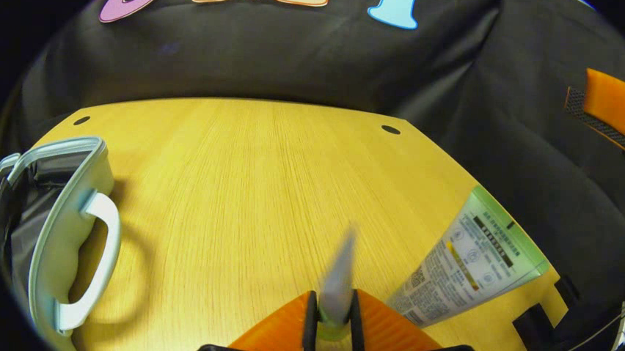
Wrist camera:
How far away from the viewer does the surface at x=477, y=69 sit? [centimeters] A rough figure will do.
63 cm
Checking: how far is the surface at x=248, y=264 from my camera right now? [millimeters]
198 mm
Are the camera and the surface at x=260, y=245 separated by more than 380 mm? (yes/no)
no
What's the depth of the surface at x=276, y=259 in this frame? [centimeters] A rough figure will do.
21 cm
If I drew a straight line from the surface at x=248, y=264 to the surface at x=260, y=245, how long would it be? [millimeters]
27 mm
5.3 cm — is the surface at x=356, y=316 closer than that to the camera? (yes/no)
no
